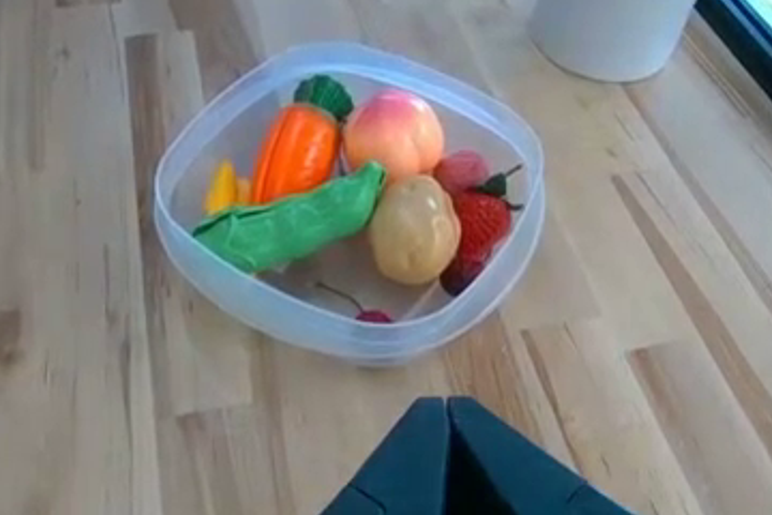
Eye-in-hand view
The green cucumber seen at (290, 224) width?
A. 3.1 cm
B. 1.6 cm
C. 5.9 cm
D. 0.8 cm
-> A
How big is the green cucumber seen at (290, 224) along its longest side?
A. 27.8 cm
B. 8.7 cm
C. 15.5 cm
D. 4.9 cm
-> B
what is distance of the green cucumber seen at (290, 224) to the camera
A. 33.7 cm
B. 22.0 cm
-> A
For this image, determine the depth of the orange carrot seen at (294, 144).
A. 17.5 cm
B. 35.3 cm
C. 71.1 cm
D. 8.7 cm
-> B
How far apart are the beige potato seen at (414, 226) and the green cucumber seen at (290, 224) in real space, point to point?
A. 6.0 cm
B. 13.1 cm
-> A
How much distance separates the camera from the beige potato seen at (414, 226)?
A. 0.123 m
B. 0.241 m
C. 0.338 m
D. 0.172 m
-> C
